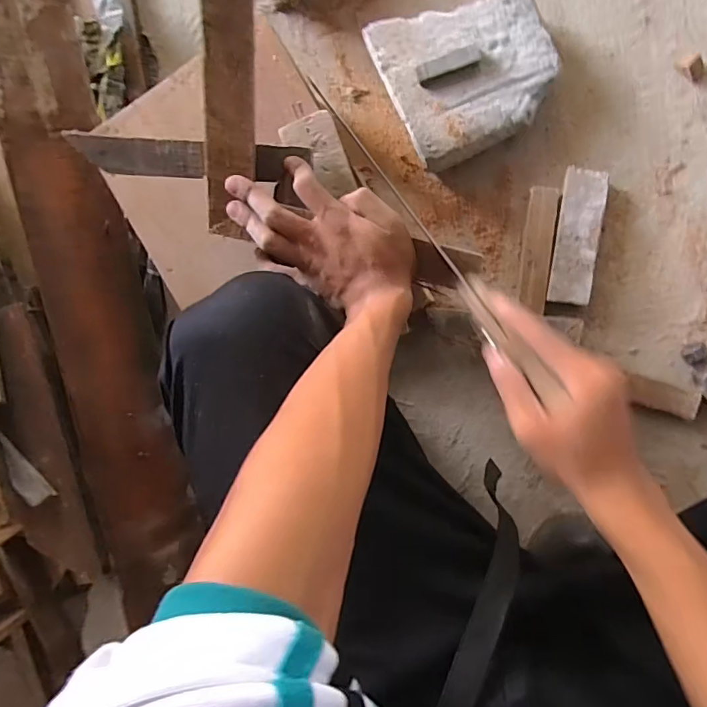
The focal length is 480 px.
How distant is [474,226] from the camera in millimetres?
647

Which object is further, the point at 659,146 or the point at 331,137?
the point at 659,146

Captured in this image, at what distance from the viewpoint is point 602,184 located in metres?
0.58

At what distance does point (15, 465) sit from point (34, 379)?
0.11 metres

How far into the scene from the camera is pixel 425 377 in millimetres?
691

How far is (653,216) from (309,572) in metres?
0.63

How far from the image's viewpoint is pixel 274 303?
348 mm

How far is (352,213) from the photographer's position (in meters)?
0.38

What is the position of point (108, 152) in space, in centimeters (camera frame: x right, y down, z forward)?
(-20.9, -17.4, 42.3)

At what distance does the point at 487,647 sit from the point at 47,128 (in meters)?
0.81

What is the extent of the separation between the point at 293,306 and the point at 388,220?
10.4cm

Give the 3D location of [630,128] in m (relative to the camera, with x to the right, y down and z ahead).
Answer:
(0.363, -0.295, 0.591)

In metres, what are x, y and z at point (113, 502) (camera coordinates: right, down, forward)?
(-0.313, 0.195, 0.676)

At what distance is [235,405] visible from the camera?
0.33 metres

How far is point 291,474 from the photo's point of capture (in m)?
0.21

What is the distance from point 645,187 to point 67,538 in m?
0.88

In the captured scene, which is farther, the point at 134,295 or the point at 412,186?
the point at 134,295

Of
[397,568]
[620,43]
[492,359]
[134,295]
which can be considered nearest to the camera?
[492,359]

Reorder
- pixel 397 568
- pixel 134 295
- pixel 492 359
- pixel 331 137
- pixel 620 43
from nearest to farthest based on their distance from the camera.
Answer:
pixel 492 359 → pixel 397 568 → pixel 331 137 → pixel 620 43 → pixel 134 295

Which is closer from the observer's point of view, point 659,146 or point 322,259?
point 322,259

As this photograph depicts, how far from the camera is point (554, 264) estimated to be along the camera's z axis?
23.89 inches

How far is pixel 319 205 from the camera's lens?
38.5 centimetres

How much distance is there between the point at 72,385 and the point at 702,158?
2.905ft
